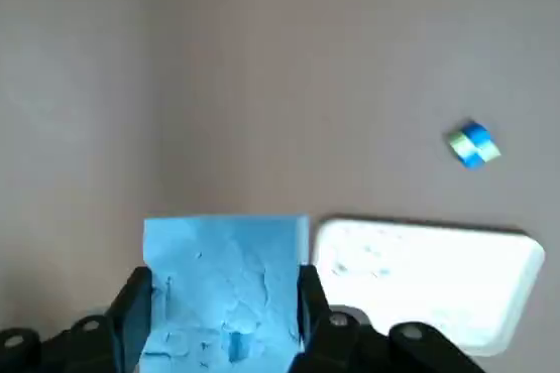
Input: How far does the camera sit from the blue foam block at x=224, y=300? Give it in cm.
Output: 13.6 cm.
Input: Planning a pinch grasp on the checkered cube: how wide is it? Give it in cm.
Output: 4.2 cm.
Input: Distance of the blue foam block at x=224, y=300 relative to the checkered cube at x=471, y=143? Give it in cm.
Output: 44.1 cm.
